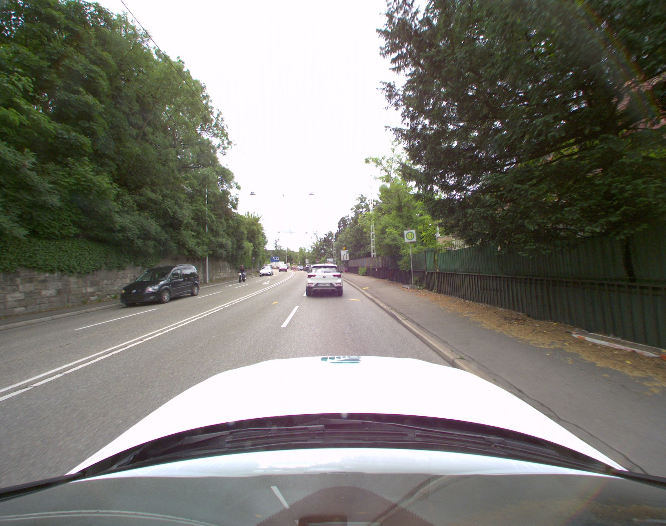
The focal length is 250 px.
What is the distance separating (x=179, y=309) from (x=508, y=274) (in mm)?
10907

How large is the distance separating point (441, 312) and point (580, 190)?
389 centimetres

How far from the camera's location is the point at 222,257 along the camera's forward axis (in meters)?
27.0

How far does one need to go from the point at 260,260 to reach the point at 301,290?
4135 centimetres

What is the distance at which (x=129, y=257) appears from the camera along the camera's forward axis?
47.3 feet

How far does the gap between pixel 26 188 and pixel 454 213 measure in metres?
14.7

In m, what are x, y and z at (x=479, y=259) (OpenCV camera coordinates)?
(4.34, -0.07, 7.62)

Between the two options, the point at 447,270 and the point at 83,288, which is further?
the point at 83,288

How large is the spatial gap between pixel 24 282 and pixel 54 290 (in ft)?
3.55

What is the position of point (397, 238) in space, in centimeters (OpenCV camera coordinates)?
(375, -143, 1560)

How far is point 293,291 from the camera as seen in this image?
46.7 ft

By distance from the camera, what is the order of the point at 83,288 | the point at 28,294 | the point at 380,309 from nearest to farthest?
the point at 380,309, the point at 28,294, the point at 83,288

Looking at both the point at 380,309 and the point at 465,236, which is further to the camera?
the point at 380,309

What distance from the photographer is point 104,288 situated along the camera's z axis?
502 inches

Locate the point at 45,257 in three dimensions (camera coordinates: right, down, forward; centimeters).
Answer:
(-1180, -14, 1006)

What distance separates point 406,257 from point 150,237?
1527cm

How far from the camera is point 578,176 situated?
4.33 meters

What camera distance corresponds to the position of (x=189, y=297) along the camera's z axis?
13873 mm

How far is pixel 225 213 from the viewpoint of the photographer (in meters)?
26.8

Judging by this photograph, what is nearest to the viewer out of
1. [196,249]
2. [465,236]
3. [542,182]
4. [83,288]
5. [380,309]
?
[542,182]

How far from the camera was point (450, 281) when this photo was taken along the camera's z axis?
30.8ft

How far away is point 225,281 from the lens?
26.7 metres

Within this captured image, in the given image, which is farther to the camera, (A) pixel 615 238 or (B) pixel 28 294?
(B) pixel 28 294
